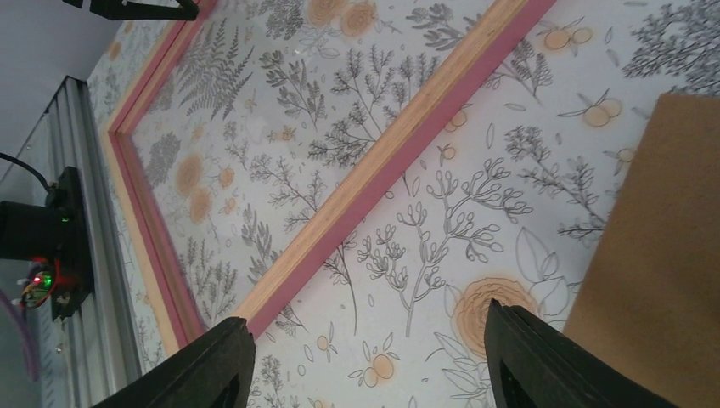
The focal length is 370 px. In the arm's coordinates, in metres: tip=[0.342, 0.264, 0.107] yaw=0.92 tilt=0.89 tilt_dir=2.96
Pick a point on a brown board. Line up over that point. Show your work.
Brown board: pixel (644, 320)
Where the gripper would land: (471, 332)
Gap right in the picture ~ 0.068 m
Gap up in the picture ~ 0.004 m
Picture right, in the arm's axes = (cos(yaw), sin(yaw)) = (cos(0.92), sin(0.92)) = (0.606, 0.796)
Picture up, in the arm's axes = (-sin(yaw), cos(yaw)) = (-0.796, 0.606)
Move = gap right * picture right + gap up * picture up = 0.068 * (0.606, 0.796) + 0.004 * (-0.796, 0.606) = (0.038, 0.057) m
Target = tip + move = (0.342, 0.264) + (0.038, 0.057) = (0.380, 0.321) m
Length of the move = sqrt(0.038**2 + 0.057**2) = 0.069 m
Lined up to begin with (within 0.02 m)? 0.069 >= 0.02, so no
